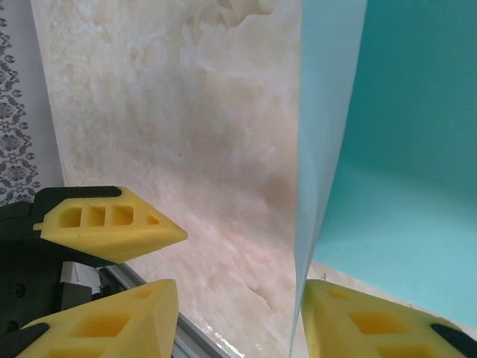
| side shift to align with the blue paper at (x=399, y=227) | right by 73 millimeters |
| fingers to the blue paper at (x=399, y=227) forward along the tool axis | 41 millimeters |
